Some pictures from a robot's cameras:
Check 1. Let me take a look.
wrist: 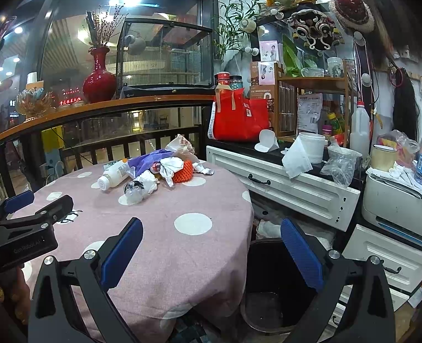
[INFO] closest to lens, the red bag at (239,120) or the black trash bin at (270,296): the black trash bin
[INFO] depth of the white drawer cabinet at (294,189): 54.0 cm
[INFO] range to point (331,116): 59.3 cm
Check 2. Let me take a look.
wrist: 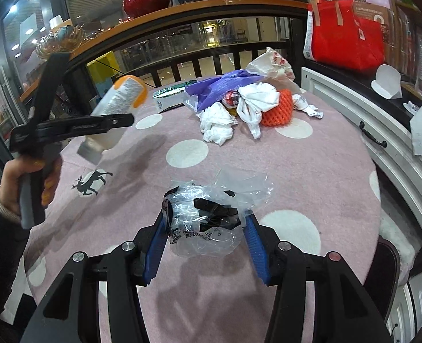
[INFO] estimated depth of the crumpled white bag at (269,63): 26.7 cm
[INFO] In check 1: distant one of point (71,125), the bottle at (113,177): point (71,125)
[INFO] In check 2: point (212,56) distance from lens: 98.7 cm
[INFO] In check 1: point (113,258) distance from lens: 6.9 cm
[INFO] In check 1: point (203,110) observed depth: 144.9 cm
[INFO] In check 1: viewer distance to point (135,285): 16.9 cm
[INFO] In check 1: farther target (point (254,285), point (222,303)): point (254,285)
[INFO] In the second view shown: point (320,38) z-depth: 39.5 cm
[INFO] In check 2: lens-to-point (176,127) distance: 34.3 cm
